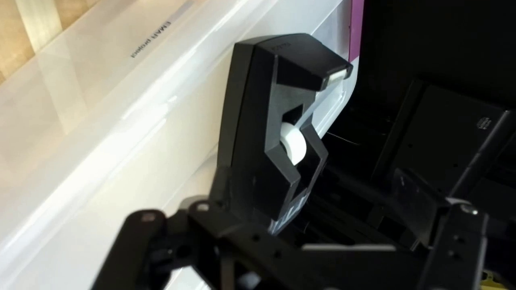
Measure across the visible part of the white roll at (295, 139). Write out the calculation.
Real size ~ 1.8 cm
Opposite edges: (283, 146), (303, 136)
Size in the image = sqrt((303 - 283)**2 + (146 - 136)**2) = 22 px
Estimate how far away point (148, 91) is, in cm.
16.1
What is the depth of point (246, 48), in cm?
18.6
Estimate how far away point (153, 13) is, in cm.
30.9
